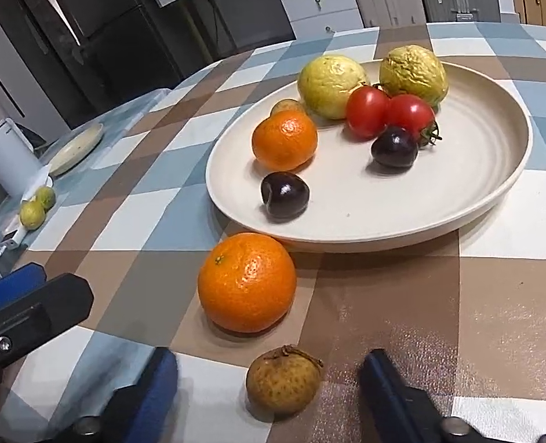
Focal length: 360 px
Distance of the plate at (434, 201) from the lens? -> Roughly 16.6 cm.
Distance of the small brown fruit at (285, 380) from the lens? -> Roughly 10.8 cm.
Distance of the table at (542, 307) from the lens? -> Roughly 11.0 cm.
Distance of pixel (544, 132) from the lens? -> Roughly 17.9 cm.
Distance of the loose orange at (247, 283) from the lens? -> Roughly 13.3 cm.
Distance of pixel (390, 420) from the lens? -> Roughly 8.2 cm.
